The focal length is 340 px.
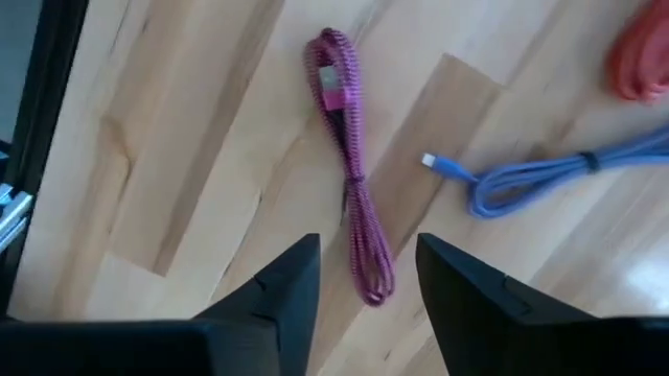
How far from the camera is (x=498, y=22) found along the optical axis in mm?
181

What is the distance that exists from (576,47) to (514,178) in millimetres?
78

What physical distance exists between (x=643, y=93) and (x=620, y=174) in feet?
0.168

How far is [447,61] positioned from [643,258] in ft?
0.613

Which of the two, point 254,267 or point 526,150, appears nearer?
point 526,150

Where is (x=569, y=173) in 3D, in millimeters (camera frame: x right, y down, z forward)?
(132, -8, 194)

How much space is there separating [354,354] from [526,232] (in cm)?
15.1

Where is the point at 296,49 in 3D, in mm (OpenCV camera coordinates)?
(-25, -77, 188)

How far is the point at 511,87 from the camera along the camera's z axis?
191mm

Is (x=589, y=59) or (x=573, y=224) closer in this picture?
(x=589, y=59)

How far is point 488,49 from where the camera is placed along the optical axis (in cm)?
18.5

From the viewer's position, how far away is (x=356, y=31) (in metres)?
0.184

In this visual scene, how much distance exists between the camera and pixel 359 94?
0.185 m

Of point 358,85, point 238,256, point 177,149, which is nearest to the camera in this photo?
point 358,85

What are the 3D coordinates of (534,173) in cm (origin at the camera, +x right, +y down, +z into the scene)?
(11.4, -0.8, 19.7)

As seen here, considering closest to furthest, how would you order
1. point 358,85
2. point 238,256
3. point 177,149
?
point 358,85 < point 177,149 < point 238,256

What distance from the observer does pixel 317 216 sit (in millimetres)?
219

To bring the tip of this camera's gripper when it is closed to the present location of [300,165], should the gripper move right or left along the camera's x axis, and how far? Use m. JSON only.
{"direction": "left", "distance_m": 0.035}

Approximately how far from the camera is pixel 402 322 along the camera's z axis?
0.243 meters

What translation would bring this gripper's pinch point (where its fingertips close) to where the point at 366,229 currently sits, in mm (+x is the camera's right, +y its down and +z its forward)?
(5, 7, 100)

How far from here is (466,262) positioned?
0.270 ft

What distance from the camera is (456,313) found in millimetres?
77

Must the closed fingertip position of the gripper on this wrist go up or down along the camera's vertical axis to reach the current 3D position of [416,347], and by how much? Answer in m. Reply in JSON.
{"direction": "down", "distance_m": 0.100}

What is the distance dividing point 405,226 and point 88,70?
0.212 m

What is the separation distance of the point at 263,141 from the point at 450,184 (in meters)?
0.117

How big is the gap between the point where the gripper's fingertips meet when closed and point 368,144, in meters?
0.105

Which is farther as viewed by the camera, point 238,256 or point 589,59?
point 238,256
